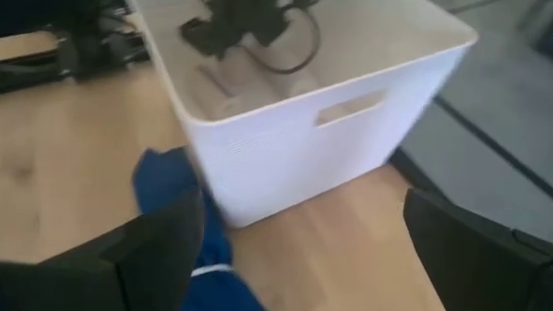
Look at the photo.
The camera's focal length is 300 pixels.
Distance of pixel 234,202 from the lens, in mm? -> Looks like 306 mm.
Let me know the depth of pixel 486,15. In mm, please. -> 2486 mm, roughly.
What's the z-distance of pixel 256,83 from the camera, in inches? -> 21.2 in or so.
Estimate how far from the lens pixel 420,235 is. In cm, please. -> 9.5 cm, roughly.
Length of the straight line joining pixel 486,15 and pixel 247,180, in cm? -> Roughly 308.5 cm in a straight line.
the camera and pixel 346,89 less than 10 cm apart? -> no
